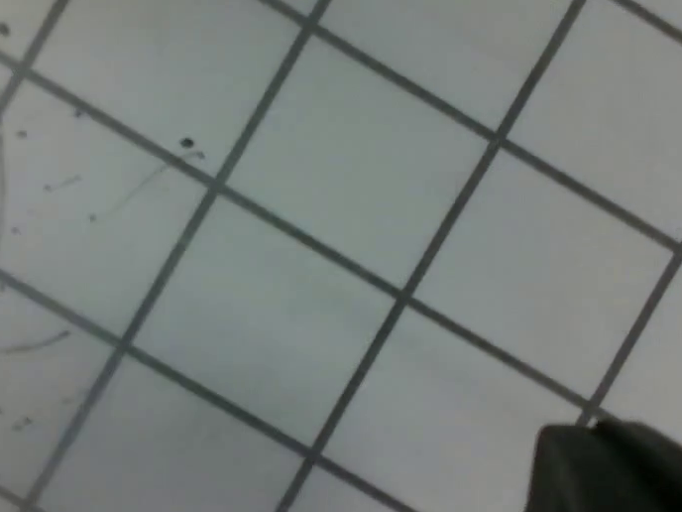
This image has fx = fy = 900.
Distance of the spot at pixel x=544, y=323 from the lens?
About 20.2 cm
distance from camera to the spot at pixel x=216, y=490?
About 19.2 cm
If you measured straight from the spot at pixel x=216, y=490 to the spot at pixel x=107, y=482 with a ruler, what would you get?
About 2.3 cm
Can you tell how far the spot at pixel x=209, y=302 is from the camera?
About 19.2 cm
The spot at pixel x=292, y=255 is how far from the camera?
About 19.4 cm
